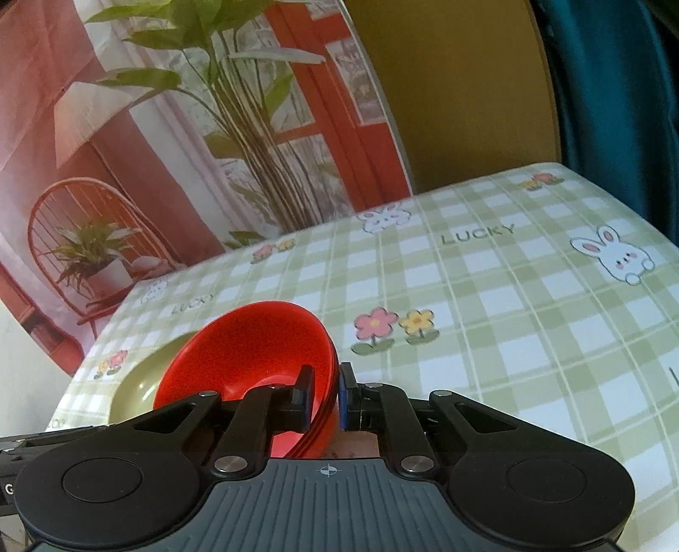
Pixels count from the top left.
The 3D distance between the printed backdrop near (178, 140) and the point at (69, 170) comes to 271 mm.
Looking at the point at (466, 130) and the point at (424, 268), the one further back is the point at (466, 130).
From the lens, the point at (313, 249) is about 451 mm away.
The printed backdrop near (178, 140) lies at roughly 462 mm from the camera.
The point at (581, 421) appears at a camera distance of 146 mm.
Comparing the point at (229, 447) with the point at (378, 199), the object at greater depth is the point at (378, 199).
